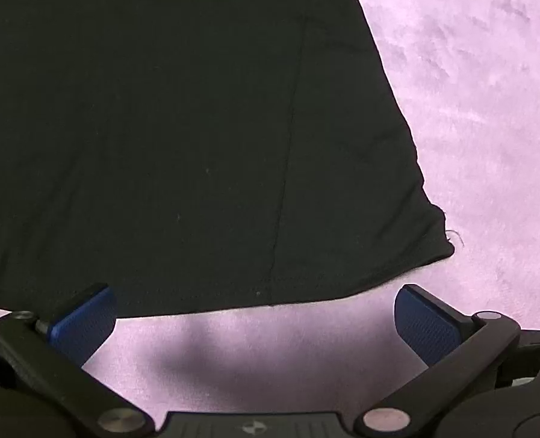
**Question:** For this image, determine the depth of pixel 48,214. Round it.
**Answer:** Depth: 26 cm.

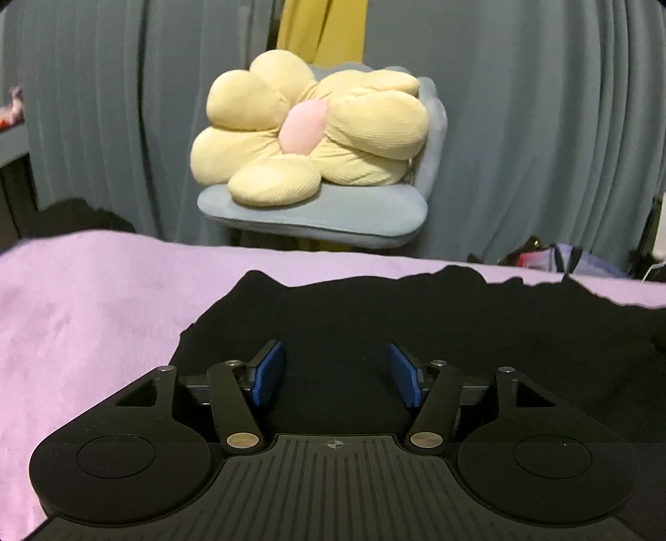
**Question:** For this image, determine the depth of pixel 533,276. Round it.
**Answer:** Depth: 24 cm.

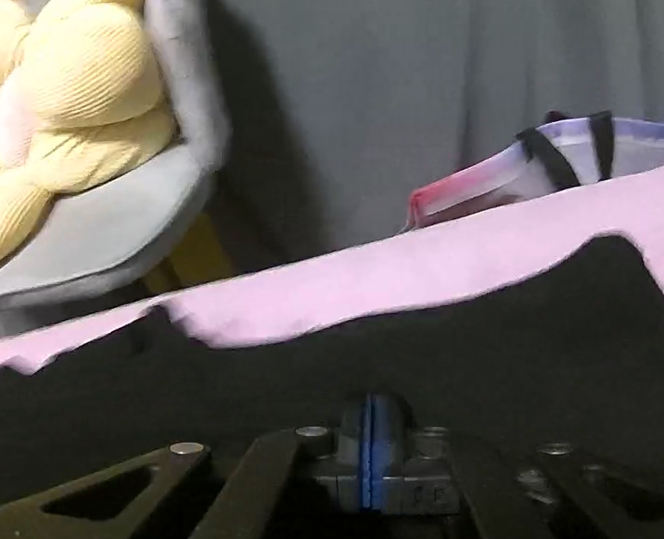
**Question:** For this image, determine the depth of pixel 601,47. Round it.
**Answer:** Depth: 81 cm.

